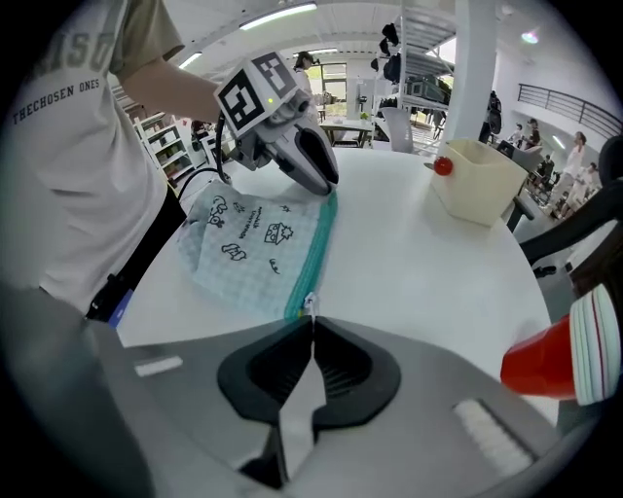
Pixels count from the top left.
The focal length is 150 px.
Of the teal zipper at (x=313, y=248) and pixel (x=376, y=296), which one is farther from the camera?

The teal zipper at (x=313, y=248) is further.

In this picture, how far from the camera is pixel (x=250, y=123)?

Close to 12.2 centimeters.

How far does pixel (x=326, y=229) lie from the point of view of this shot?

15.3 centimeters, roughly.

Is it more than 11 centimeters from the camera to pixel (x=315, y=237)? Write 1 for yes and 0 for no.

1

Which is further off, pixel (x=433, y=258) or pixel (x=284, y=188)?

I'd go with pixel (x=284, y=188).

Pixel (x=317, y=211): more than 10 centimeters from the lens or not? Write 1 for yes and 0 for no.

1

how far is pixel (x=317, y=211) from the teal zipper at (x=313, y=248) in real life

Just about 5.1 centimeters.

